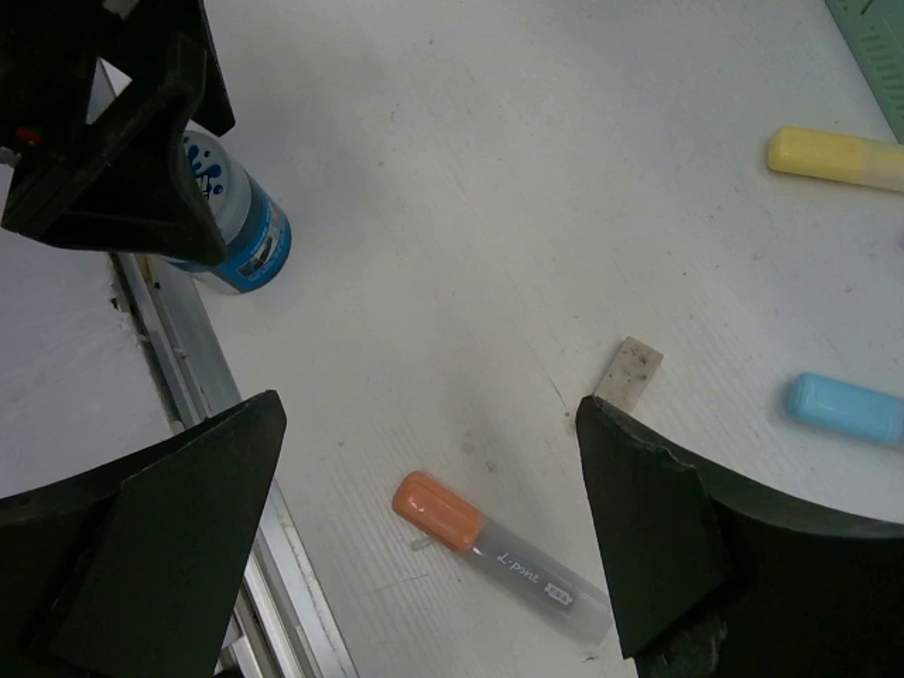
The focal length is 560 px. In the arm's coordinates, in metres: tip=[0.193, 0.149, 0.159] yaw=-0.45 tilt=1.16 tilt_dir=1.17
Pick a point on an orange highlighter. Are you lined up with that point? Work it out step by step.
Orange highlighter: pixel (428, 504)
Where the gripper would land if lowered vertically: (472, 453)
Offset right in the image: about -0.021 m
Offset up in the image: about -0.026 m
Image right, in the arm's axes = (cos(yaw), sin(yaw)) = (cos(-0.45), sin(-0.45)) = (0.900, -0.435)
Image up, in the arm's axes = (-sin(yaw), cos(yaw)) = (0.435, 0.900)
Move = offset right * image right + offset up * image up = -0.021 * (0.900, -0.435) + (-0.026) * (0.435, 0.900) = (-0.030, -0.014) m
Goal = tip + move = (0.193, 0.149) + (-0.030, -0.014) = (0.163, 0.135) m
Length of the move = sqrt((-0.030)^2 + (-0.014)^2) = 0.033 m
Lined up (within 0.02 m)? 0.033 >= 0.02, so no
